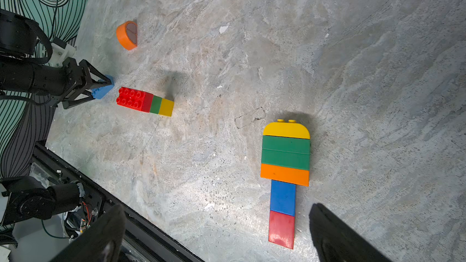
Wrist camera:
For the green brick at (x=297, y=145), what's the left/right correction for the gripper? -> 0.115 m right
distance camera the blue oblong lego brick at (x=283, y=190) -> 0.257 m
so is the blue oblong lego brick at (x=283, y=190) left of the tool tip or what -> no
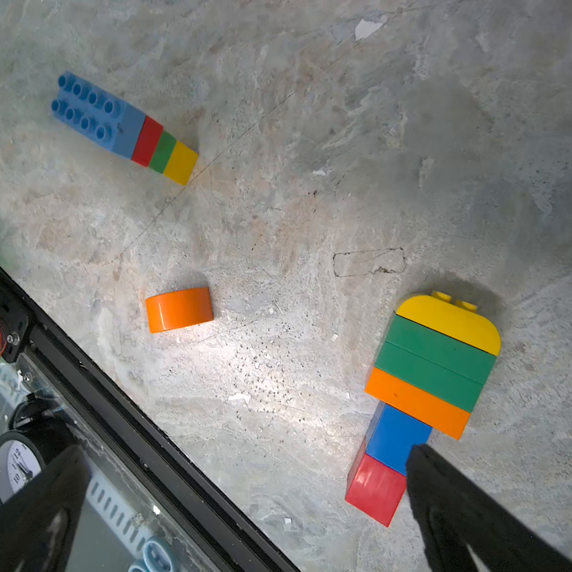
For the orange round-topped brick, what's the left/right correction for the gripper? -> 0.054 m left
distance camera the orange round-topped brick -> 0.293 m
